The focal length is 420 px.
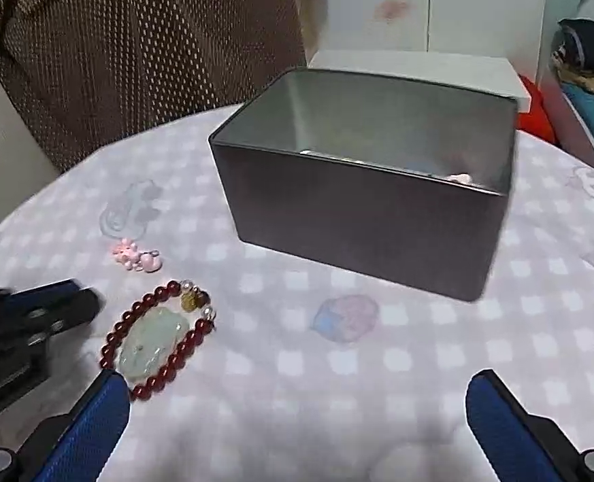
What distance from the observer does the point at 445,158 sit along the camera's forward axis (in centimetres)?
25.0

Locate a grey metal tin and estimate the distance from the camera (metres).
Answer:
[366,181], 0.173 metres

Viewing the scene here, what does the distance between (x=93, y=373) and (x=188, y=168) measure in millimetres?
173

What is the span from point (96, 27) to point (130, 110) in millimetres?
172

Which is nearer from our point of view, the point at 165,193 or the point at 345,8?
the point at 165,193

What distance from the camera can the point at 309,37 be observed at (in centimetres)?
123.7

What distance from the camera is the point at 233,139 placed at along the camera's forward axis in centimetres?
21.9

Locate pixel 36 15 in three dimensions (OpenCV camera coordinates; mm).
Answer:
(-488, -431, 595)

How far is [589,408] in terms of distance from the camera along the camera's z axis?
0.468ft

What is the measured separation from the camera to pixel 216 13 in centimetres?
65.5

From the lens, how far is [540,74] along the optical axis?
111.8 centimetres

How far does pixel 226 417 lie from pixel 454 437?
0.321 feet

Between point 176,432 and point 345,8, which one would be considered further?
point 345,8

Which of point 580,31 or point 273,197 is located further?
point 580,31

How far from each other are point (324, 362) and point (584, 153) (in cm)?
97.3

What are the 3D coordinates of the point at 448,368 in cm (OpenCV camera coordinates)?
(6.7, 5.6, 17.2)

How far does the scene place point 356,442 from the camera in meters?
0.16

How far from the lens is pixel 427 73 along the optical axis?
1093 millimetres
